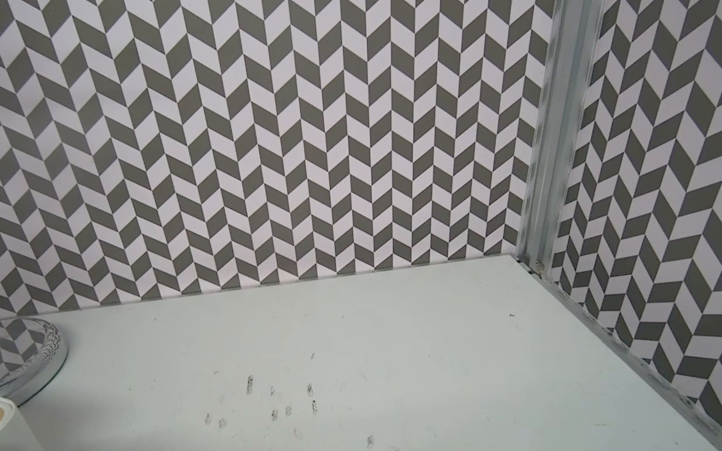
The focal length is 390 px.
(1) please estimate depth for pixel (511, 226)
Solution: 51.5 cm
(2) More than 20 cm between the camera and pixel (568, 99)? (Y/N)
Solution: Y
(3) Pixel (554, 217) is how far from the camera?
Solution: 49.6 cm
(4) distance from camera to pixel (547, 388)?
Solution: 31.2 cm
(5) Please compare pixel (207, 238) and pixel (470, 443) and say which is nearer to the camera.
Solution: pixel (470, 443)
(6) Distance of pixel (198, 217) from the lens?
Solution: 43.9 cm
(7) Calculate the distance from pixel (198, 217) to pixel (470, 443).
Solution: 34.8 cm
